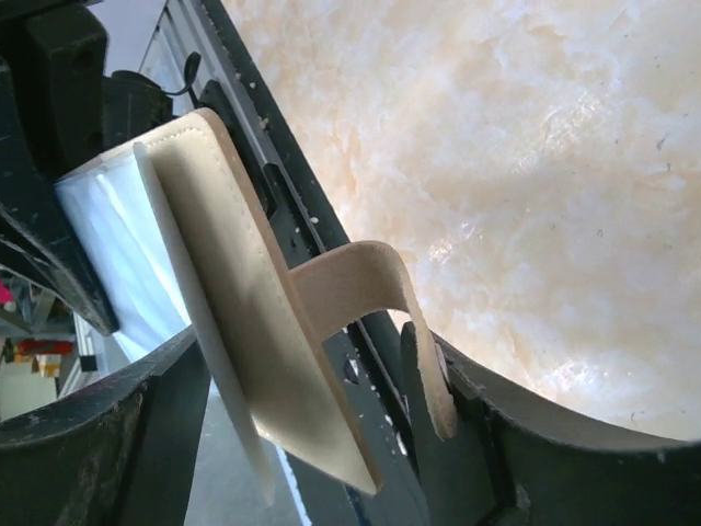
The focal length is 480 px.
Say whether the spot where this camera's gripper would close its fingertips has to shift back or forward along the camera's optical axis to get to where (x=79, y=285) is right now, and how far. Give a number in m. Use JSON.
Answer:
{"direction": "forward", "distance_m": 0.025}

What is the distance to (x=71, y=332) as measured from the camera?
354.4cm

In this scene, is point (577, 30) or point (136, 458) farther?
point (577, 30)

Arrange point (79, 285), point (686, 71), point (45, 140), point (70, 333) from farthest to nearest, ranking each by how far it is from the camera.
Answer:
point (70, 333), point (686, 71), point (79, 285), point (45, 140)

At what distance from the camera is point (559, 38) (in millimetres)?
257

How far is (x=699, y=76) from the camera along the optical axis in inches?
8.42

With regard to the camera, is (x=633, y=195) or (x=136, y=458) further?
(x=633, y=195)

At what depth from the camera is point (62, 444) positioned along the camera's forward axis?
0.193 feet

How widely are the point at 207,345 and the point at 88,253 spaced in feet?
0.247

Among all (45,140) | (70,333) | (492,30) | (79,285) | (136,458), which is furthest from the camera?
(70,333)

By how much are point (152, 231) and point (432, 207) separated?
0.204m

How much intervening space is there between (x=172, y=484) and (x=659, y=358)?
0.692ft

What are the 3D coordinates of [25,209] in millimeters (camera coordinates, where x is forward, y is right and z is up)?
(146, -105, 17)

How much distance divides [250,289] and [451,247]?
0.198m

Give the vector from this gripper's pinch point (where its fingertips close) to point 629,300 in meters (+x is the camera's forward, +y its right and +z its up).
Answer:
(0.079, 0.143, 0.004)

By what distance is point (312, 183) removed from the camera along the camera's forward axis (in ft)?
1.301

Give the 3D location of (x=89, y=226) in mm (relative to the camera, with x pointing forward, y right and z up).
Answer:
(160, -92, 13)

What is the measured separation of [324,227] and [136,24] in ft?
1.553

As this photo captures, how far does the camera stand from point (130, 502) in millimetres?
81

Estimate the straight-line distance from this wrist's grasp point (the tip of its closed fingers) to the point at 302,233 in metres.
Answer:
0.256

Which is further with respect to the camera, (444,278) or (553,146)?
(444,278)

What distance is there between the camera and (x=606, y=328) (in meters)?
0.234

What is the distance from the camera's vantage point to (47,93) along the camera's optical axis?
0.133m

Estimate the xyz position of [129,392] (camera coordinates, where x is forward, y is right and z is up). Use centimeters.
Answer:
(8.5, -4.1, -2.4)

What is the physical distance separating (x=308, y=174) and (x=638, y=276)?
25.7cm

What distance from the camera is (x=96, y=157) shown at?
153 mm

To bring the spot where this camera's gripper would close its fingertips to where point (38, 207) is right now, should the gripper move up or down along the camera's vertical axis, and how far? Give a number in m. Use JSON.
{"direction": "up", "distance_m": 0.040}
